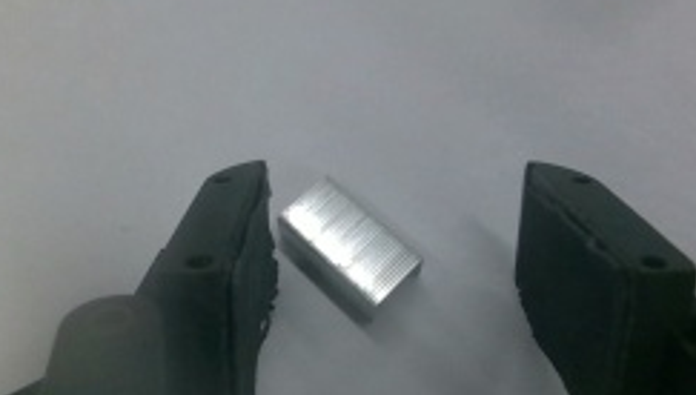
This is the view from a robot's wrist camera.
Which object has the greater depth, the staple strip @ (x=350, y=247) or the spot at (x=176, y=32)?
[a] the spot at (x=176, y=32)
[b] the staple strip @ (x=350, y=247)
[a]
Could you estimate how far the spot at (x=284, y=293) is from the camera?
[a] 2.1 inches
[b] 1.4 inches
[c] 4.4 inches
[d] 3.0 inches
[c]
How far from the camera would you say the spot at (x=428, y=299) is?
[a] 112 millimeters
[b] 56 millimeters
[a]
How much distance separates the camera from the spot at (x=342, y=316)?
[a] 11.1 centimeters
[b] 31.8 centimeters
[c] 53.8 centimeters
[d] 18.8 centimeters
[a]
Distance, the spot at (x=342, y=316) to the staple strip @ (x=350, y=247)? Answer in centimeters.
1.2 centimeters.
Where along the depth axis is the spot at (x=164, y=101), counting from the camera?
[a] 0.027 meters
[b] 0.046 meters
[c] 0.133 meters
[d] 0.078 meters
[c]
